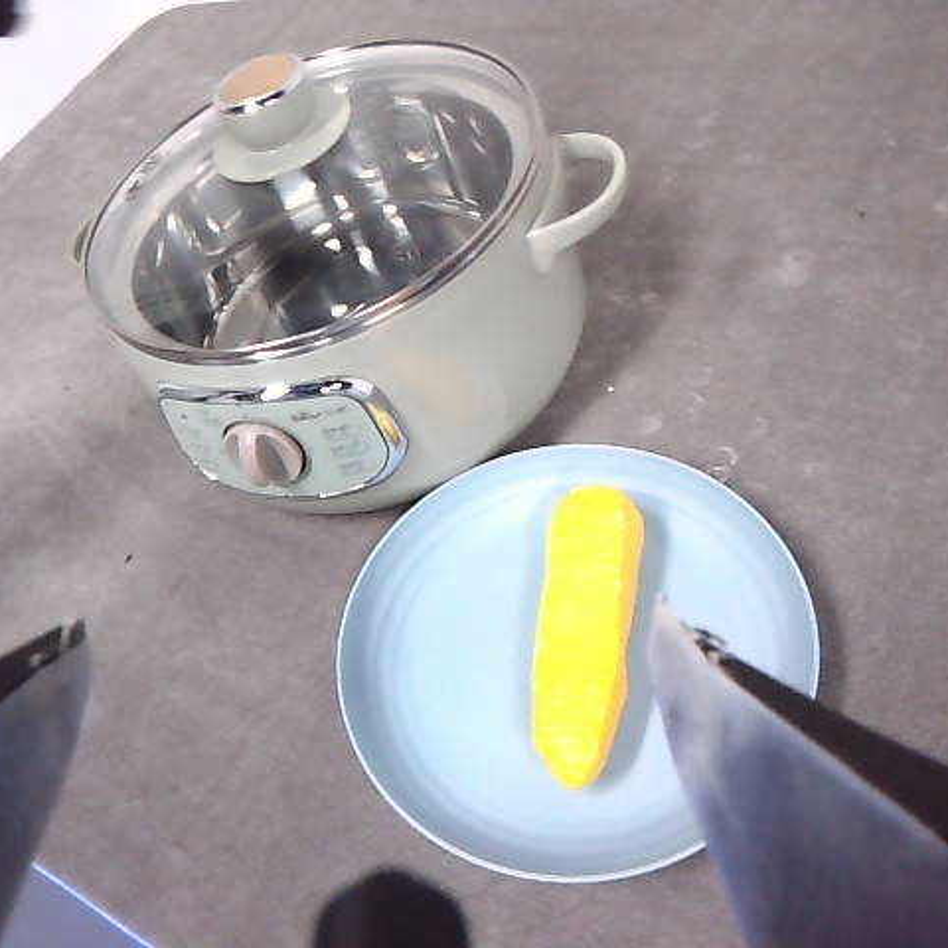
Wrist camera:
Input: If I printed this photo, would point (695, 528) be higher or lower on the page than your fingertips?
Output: higher
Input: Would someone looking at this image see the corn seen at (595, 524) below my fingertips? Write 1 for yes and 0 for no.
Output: 0
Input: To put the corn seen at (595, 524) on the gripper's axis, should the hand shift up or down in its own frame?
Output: down
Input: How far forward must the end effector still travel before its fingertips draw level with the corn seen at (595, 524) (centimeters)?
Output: approximately 24.6 cm
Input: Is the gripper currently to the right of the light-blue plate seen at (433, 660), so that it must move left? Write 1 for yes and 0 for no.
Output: 0
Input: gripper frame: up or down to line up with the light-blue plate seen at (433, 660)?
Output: down
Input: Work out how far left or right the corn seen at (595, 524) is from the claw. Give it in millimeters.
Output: 94 mm right
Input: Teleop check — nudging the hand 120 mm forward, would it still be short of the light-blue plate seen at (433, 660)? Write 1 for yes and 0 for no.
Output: 1
